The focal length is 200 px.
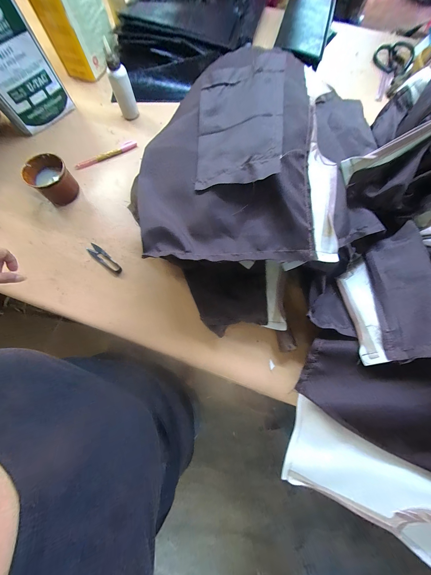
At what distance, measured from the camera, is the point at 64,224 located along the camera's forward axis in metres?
0.45

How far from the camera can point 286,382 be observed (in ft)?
1.20

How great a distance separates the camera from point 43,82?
494mm

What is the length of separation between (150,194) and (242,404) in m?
1.04

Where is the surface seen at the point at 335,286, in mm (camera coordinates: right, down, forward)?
(228, -2, 375)

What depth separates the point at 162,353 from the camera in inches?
15.45

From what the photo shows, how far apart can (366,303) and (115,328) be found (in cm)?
45.9

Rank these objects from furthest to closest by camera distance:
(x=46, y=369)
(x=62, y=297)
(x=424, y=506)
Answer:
(x=62, y=297) → (x=424, y=506) → (x=46, y=369)

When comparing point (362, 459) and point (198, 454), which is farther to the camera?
point (198, 454)

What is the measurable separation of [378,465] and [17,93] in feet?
3.42

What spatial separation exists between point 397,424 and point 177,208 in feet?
1.53

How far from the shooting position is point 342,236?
1.044 feet

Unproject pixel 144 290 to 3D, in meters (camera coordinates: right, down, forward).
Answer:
(-0.149, 0.006, 0.415)

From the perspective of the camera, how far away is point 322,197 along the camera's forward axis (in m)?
0.31

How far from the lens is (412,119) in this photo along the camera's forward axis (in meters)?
0.31

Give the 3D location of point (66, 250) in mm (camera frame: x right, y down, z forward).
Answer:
(-332, -83, 440)

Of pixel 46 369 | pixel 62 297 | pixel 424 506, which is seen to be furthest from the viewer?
pixel 62 297

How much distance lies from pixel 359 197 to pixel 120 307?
0.49 metres

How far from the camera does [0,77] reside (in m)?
0.44

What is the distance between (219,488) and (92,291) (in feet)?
3.76

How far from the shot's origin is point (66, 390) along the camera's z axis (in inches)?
8.11

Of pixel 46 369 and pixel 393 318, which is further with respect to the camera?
pixel 393 318

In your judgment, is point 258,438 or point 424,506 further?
point 258,438
